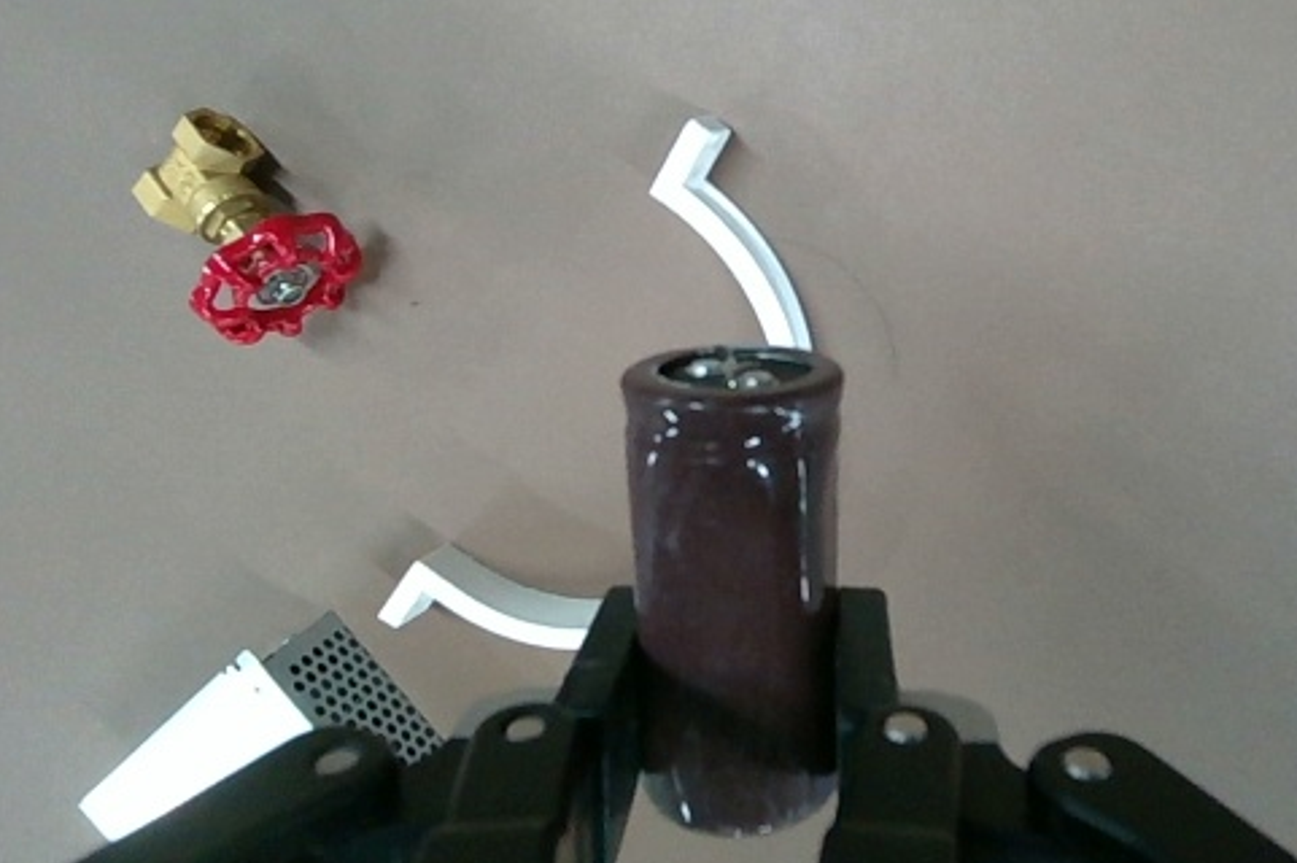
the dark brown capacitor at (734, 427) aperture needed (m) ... 0.026
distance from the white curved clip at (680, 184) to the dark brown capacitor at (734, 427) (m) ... 0.185
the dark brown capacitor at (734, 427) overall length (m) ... 0.065
